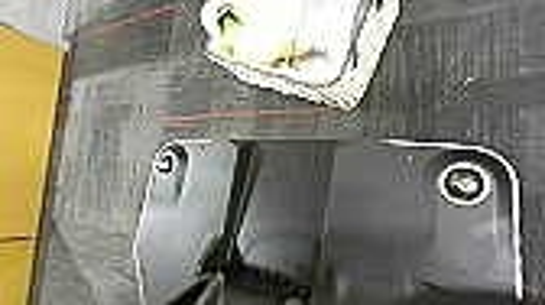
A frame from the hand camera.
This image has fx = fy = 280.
Operator: Say how far pixel (176, 186) is from pixel (76, 274).
[1] 64.1 cm
[2] 92.9 cm
Robot: 2
Operator: Say how far pixel (235, 180) is from pixel (209, 228).
[1] 24.4 cm
[2] 16.2 cm
[3] 36.7 cm
[4] 10.7 cm
Robot: 4
Operator: Say how far pixel (355, 206) is from pixel (488, 17).
[1] 102.1 cm
[2] 53.3 cm
Robot: 2
Operator: How far is pixel (488, 17) from me, looking through this camera?
[1] 34.5 cm
[2] 104.3 cm
[3] 60.0 cm
Robot: 3
Operator: How far off is pixel (209, 228) from whoever took this picture?
[1] 54.6 cm
[2] 183.8 cm
[3] 122.7 cm
[4] 81.9 cm
Robot: 1
